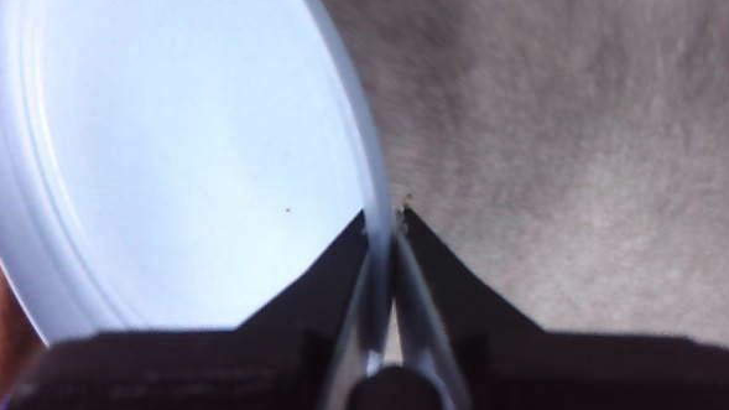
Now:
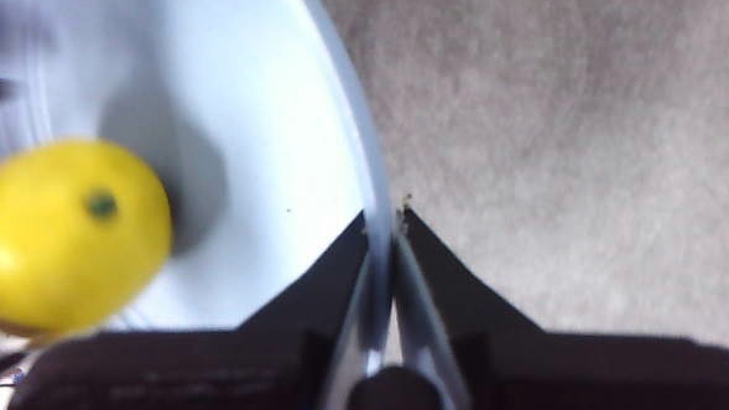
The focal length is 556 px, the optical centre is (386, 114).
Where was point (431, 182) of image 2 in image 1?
hidden
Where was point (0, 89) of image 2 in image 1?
out of view
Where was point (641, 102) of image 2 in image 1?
[509, 209]
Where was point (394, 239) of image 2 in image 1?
on the gripper
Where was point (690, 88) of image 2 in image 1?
[553, 199]
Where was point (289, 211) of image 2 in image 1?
moved
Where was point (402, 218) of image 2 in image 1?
on the gripper
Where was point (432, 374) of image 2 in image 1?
on the gripper
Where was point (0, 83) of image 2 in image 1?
out of view
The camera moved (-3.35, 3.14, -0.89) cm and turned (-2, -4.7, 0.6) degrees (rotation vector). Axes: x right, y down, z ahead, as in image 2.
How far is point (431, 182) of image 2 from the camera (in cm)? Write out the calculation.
In image 1: hidden, so can't triangulate
Depth ≈ 25.5 cm
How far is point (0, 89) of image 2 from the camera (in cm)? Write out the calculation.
In image 1: out of view, so can't triangulate
Depth ≈ 20.3 cm
